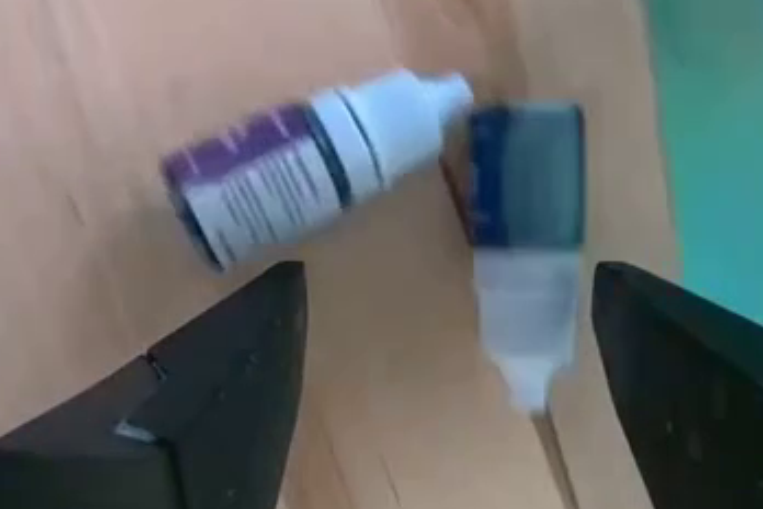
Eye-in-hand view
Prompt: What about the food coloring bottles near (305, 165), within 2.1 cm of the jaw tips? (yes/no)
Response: No

